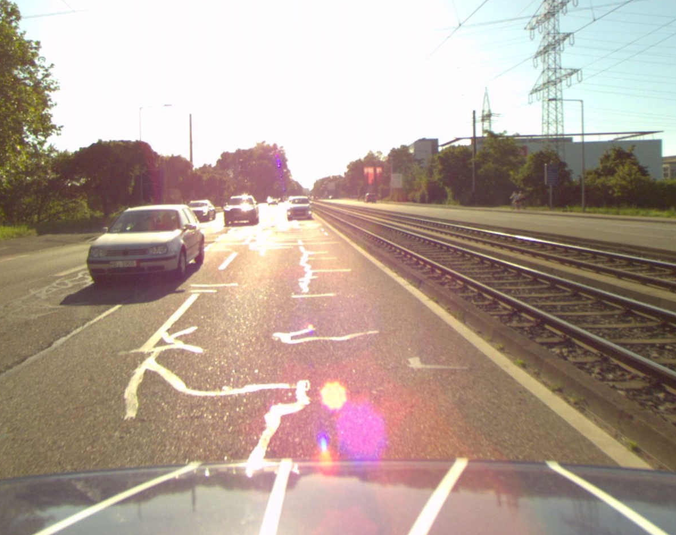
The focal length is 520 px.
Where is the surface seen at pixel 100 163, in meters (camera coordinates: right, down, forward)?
(-15.62, -6.71, 31.73)

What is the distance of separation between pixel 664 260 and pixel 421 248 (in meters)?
6.36

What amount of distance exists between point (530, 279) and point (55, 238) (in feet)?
61.4

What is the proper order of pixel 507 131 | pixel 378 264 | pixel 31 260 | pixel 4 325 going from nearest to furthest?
pixel 4 325 < pixel 378 264 < pixel 31 260 < pixel 507 131

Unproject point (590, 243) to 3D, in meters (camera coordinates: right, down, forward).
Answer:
(7.04, -0.77, 15.57)

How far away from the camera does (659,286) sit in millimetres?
9226

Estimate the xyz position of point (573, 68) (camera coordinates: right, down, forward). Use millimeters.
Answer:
(32063, -27704, 72148)

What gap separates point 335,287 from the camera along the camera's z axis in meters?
9.17

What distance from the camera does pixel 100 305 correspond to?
26.6 ft

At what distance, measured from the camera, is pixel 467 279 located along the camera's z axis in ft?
35.7

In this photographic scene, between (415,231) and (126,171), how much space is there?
21.6 m

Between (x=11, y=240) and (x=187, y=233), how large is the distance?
1346cm

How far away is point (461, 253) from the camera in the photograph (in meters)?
14.3

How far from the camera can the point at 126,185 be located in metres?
34.7

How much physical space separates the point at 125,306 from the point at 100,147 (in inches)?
1120

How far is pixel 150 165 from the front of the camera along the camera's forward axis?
113ft

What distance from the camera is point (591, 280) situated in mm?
9848

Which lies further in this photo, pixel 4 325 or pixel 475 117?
pixel 475 117

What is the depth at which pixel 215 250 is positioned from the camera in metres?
15.9

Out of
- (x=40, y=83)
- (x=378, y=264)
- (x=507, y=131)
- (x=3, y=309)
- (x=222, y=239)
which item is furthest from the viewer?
(x=507, y=131)

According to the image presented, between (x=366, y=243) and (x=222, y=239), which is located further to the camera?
(x=222, y=239)

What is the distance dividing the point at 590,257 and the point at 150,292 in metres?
10.8

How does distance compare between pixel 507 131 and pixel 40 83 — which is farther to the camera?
pixel 507 131
